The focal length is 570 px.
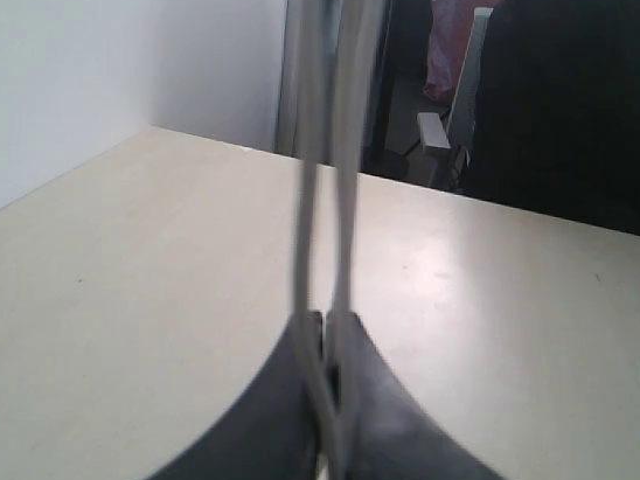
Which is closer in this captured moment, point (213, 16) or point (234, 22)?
point (213, 16)

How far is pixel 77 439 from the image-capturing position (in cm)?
37.7

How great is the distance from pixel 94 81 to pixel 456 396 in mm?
539

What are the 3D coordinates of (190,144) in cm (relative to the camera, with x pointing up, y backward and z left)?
(13.3, -79.1, 17.9)

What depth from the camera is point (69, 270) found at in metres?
0.52

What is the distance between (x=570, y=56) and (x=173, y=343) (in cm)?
64.6

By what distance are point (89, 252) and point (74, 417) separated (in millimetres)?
196

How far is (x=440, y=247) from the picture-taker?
2.076ft

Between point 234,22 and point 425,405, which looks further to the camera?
point 234,22

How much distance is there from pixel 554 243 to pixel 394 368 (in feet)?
1.01

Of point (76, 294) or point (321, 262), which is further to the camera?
point (321, 262)

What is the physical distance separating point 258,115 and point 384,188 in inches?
23.03

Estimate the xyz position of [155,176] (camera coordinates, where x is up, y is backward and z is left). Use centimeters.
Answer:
(7.7, -69.5, 19.9)

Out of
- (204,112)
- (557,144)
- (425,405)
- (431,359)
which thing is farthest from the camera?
(204,112)

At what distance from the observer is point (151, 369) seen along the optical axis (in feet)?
1.42

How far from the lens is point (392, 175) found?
244.7 centimetres

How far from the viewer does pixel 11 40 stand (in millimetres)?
549

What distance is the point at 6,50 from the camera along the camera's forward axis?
548 mm

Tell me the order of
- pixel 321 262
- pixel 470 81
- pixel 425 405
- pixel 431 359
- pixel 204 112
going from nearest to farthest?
pixel 425 405 < pixel 431 359 < pixel 321 262 < pixel 204 112 < pixel 470 81

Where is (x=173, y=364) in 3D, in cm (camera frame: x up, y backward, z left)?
(-9.3, -44.0, 10.9)

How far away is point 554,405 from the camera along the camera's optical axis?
0.45 meters

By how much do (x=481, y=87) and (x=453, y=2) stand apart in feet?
7.93

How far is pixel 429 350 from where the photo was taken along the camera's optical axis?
485mm
